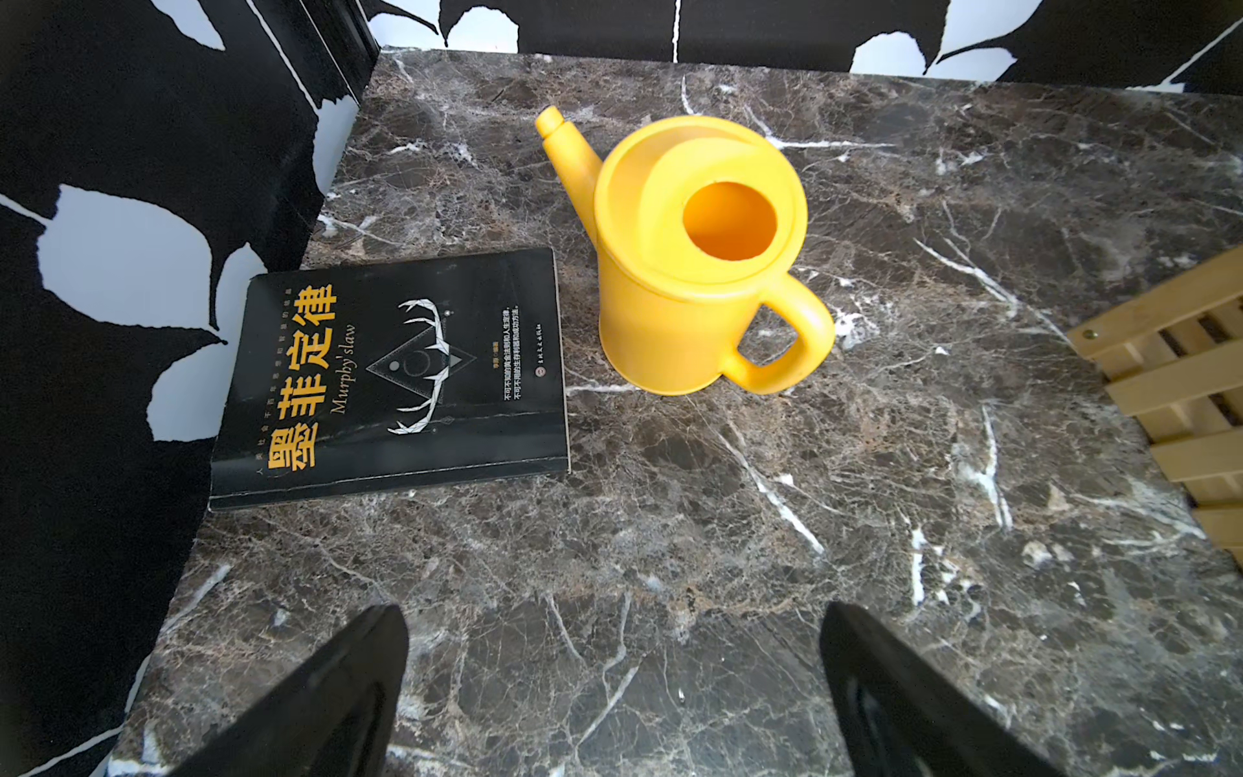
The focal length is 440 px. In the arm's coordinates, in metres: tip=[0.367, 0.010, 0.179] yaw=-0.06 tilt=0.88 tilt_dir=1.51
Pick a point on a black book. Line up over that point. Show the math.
Black book: pixel (397, 377)
Spot straight below the gripper: (609, 597)
Offset right in the image ≈ -0.133 m
Offset up in the image ≈ 0.117 m
Image right, in the arm's axes = (cos(yaw), sin(yaw)) = (cos(-0.06), sin(-0.06)) = (0.998, -0.060)
Image up, in the arm's axes = (-sin(yaw), cos(yaw)) = (0.060, 0.998)
Move = offset right × image right + offset up × image up = -0.133 × (0.998, -0.060) + 0.117 × (0.060, 0.998) = (-0.126, 0.125) m
New position = tip + move = (0.367, 0.010) + (-0.126, 0.125) = (0.241, 0.135) m
Length of the move = √((-0.126)² + 0.125²) = 0.177 m
Lined up to begin with (within 0.02 m)? 0.177 ≥ 0.02, so no
